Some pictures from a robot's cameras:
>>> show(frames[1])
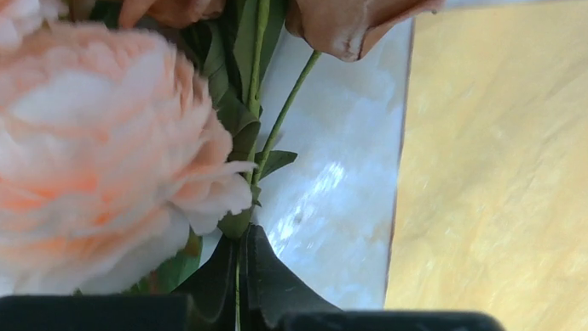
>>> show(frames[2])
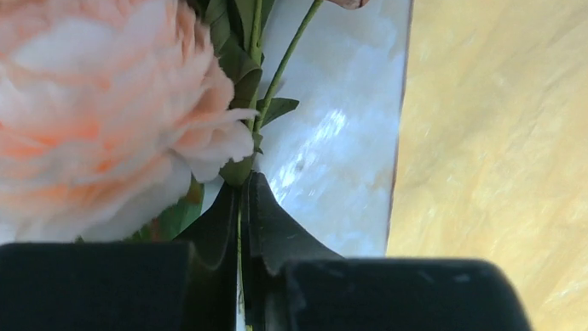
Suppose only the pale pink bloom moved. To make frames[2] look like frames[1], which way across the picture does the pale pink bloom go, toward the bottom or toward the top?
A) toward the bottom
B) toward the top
A
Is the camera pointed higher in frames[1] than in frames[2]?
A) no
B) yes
B
